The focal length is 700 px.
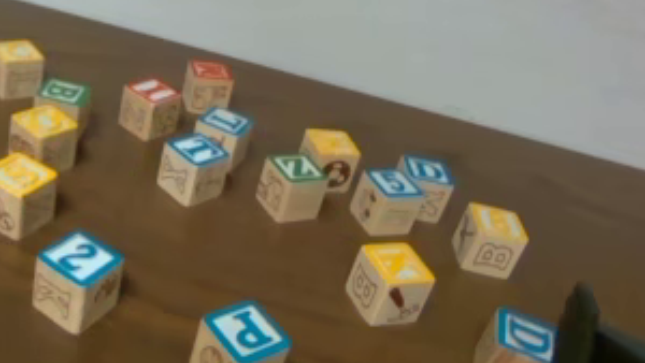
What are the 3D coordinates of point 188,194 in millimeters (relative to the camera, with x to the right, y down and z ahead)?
(-81, 8, 410)

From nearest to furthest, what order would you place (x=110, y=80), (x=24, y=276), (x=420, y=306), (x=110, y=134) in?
(x=24, y=276)
(x=420, y=306)
(x=110, y=134)
(x=110, y=80)

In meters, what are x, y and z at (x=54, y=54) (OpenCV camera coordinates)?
(-0.214, -0.102, 0.529)

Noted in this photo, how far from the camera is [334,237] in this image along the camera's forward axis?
43.4cm

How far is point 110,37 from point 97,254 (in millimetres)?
322

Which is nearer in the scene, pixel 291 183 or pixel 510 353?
pixel 510 353

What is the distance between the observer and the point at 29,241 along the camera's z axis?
0.347 meters

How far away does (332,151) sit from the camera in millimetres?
461

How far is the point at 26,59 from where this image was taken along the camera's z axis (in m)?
0.447

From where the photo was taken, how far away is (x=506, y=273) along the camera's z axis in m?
0.450

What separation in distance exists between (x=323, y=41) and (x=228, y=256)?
10.82 inches

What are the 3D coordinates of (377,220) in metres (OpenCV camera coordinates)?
(0.031, 0.023, 0.444)

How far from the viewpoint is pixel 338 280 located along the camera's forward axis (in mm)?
401

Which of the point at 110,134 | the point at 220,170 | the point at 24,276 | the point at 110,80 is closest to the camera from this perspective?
the point at 24,276

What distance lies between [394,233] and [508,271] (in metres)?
0.069

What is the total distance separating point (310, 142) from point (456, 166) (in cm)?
14.5

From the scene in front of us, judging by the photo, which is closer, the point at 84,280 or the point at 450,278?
the point at 84,280

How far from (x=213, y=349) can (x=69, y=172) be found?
171mm

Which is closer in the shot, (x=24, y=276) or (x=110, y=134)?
(x=24, y=276)

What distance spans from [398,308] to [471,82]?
0.968 feet

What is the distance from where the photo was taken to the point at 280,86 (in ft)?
1.948

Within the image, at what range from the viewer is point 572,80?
612 millimetres

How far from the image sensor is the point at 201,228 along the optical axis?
1.317 ft
